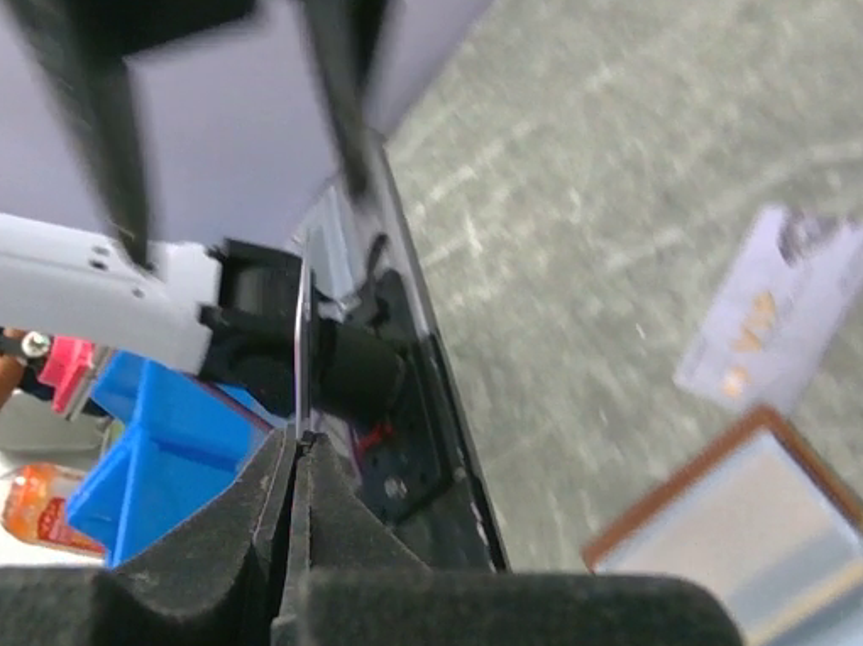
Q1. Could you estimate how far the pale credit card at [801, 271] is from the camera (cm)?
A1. Its depth is about 29.3 centimetres.

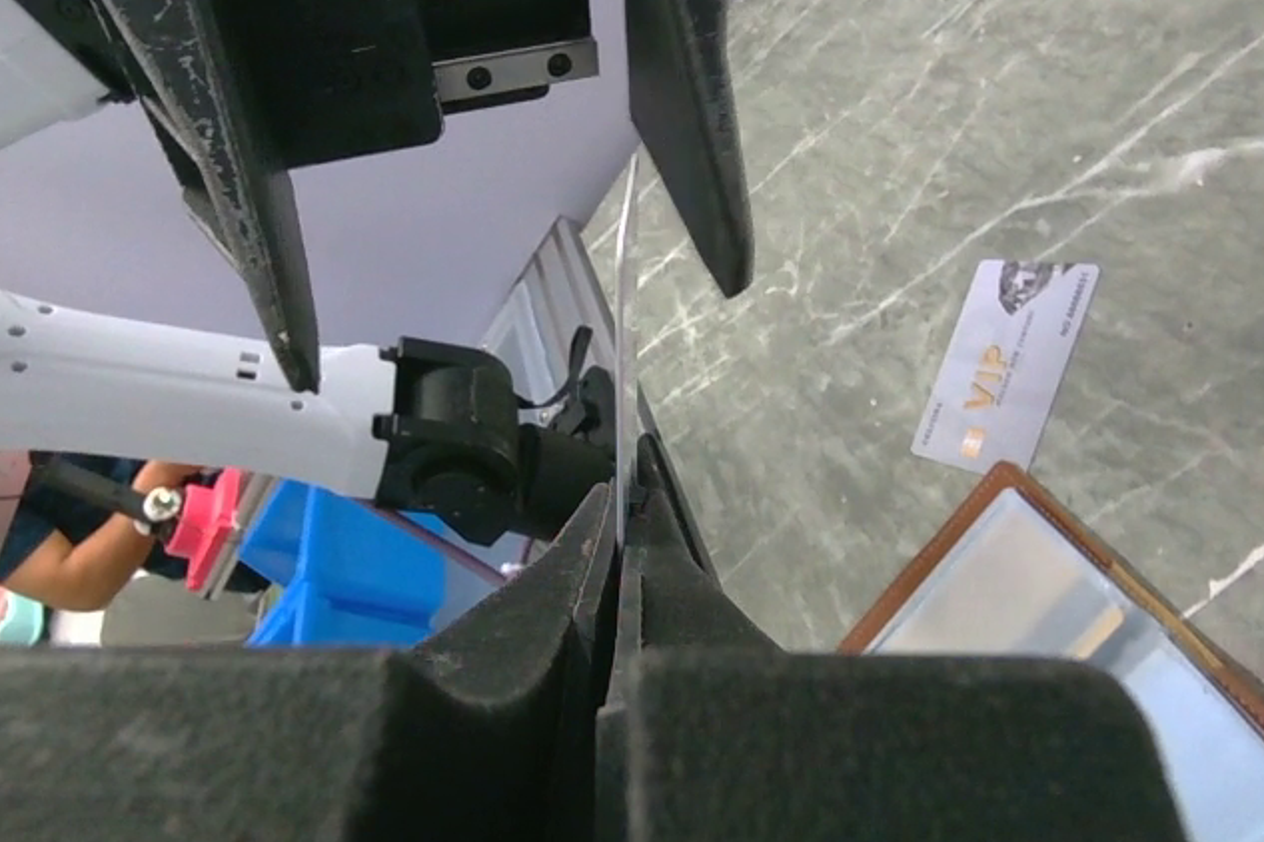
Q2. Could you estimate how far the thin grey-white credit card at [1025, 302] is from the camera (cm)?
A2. Its depth is about 33.5 centimetres.

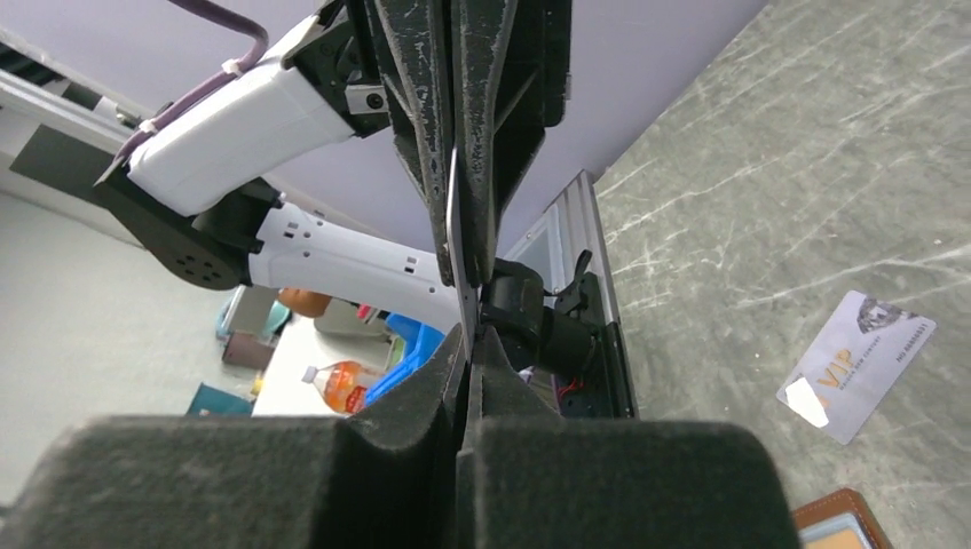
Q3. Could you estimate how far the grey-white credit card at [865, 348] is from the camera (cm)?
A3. Its depth is about 29.8 centimetres.

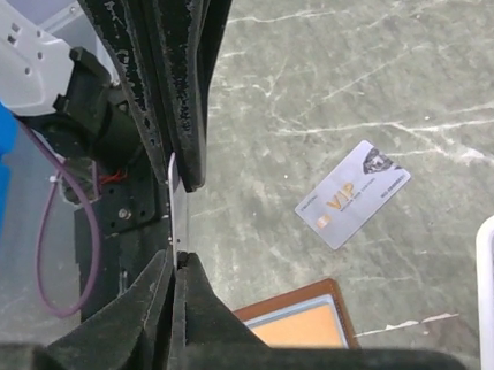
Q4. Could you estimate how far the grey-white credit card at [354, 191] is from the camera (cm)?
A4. Its depth is about 41.7 centimetres.

